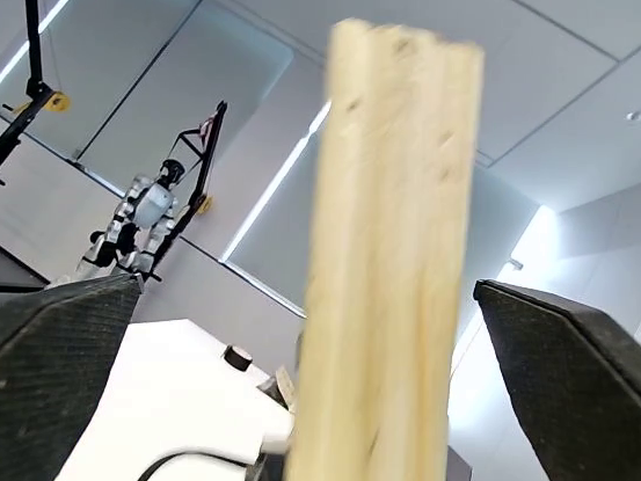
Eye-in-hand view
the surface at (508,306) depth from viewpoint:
8.4 centimeters
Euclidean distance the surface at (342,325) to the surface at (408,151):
5.3 centimeters
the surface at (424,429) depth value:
9.6 centimeters
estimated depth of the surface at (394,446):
9.4 centimeters
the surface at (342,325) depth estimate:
9.8 centimeters
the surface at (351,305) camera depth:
10.0 centimeters
